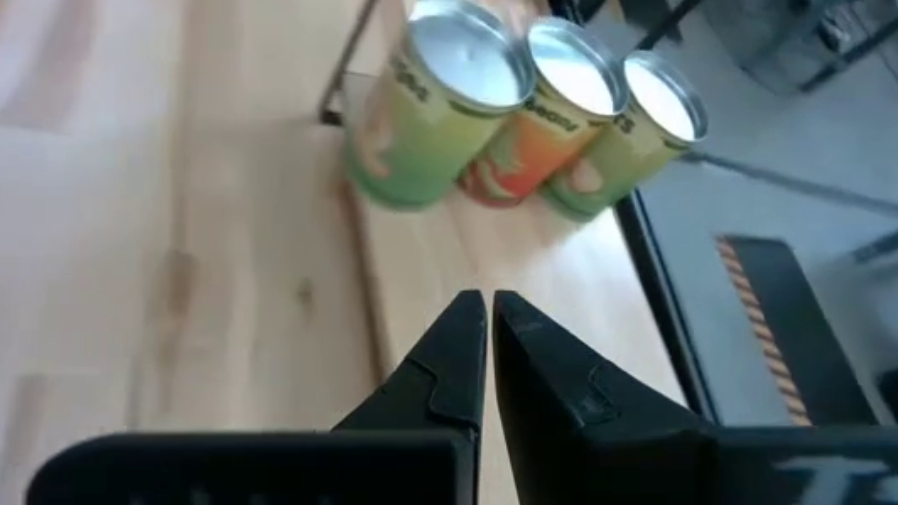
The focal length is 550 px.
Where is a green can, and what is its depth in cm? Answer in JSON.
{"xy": [659, 129], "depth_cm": 30.8}
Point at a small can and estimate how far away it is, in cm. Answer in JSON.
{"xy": [459, 76], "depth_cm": 24.5}
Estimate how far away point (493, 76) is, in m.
0.258
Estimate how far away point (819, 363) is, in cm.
191.8
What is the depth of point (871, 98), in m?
3.532
